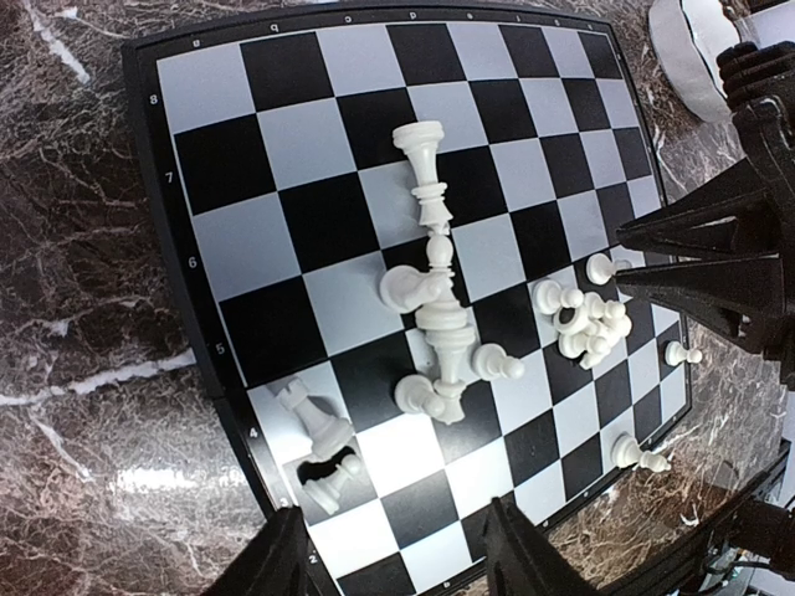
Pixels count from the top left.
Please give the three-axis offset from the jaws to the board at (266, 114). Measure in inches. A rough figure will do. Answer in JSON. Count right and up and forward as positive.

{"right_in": -2, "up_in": 4, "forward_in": 4}

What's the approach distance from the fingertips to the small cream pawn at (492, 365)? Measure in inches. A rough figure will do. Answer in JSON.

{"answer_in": 3}

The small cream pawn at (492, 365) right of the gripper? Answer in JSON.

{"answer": true}

